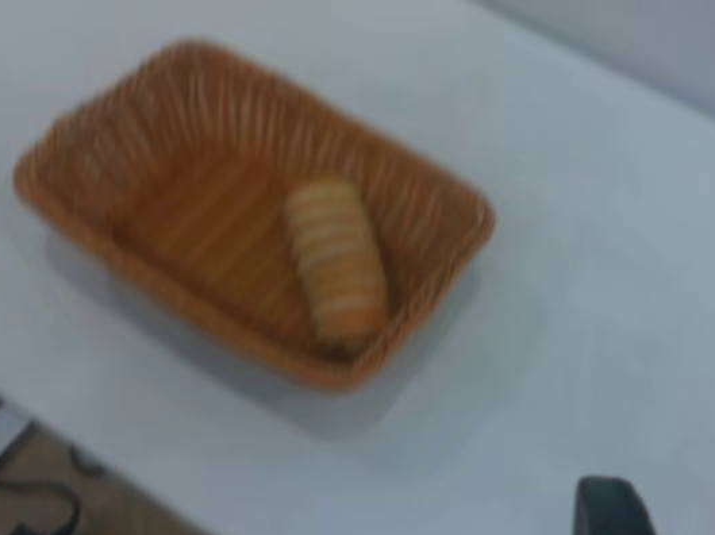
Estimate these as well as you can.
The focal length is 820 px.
The bread or the basket weave: which is wider in real life?
the basket weave
From the viewpoint of the camera, is the bread to the right or left of the basket weave?
right
